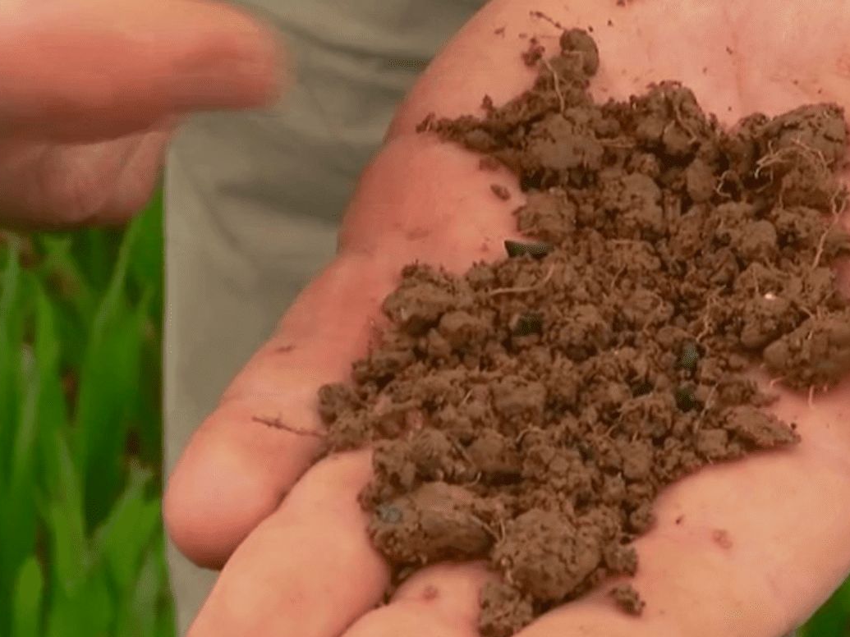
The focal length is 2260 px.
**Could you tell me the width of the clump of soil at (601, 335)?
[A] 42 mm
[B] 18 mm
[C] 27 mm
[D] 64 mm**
D

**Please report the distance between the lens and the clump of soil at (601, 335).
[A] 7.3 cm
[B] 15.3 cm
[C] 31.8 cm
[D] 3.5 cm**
C

